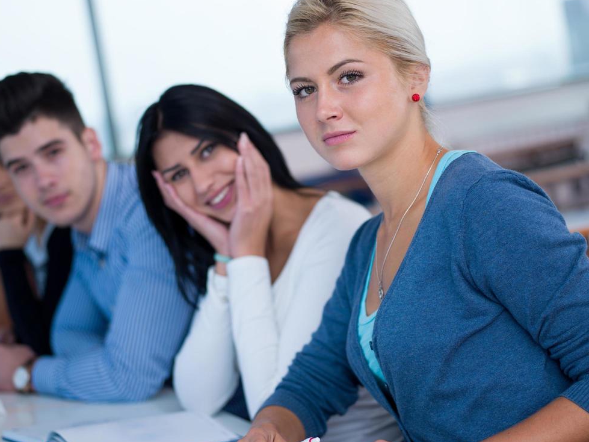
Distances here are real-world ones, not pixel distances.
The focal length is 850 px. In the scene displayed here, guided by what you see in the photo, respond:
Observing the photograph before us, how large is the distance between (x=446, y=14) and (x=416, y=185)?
592cm

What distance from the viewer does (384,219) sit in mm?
1415

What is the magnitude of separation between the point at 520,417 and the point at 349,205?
0.77 metres

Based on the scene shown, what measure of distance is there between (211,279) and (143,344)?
0.22 meters

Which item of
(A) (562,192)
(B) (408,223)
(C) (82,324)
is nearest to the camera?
(B) (408,223)

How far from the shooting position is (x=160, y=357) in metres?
1.88

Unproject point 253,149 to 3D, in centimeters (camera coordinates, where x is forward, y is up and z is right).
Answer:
(188, 16, -9)

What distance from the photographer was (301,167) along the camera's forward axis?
22.2 feet

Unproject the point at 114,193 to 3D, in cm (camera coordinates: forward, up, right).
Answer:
(221, 7, -47)

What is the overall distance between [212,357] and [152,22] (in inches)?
203

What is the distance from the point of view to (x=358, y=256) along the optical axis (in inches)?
57.5

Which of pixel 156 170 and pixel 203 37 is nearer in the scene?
pixel 156 170

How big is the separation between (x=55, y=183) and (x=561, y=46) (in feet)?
19.3

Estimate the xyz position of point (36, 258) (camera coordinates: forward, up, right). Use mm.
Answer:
(2755, -123, -846)

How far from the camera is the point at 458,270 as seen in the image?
1.15 m

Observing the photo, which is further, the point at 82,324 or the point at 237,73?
the point at 237,73

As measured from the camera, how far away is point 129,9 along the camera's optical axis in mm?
6460

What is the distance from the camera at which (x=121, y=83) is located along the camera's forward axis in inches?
256

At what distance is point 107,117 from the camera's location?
21.3 ft

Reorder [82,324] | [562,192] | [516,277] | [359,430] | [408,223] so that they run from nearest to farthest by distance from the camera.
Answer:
[516,277]
[408,223]
[359,430]
[82,324]
[562,192]

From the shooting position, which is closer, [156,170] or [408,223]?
[408,223]

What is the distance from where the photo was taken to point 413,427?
1.26 meters

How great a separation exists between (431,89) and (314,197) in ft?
17.5
